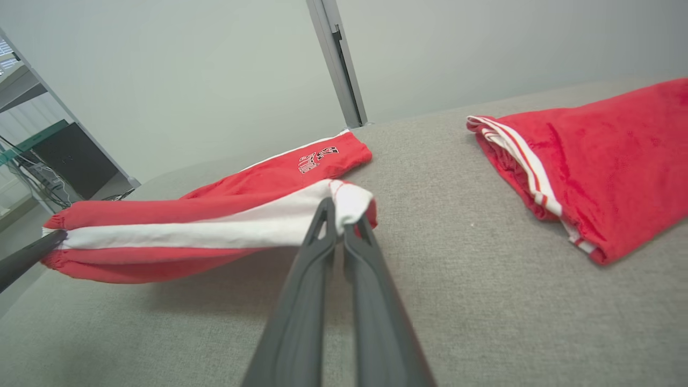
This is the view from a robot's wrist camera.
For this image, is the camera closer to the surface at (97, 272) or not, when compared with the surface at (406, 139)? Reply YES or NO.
YES

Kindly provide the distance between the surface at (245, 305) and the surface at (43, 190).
218.0 cm

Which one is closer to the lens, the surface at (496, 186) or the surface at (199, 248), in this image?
the surface at (199, 248)

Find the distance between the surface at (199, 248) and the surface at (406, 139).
29.6 cm

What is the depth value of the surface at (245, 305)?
23.8 cm

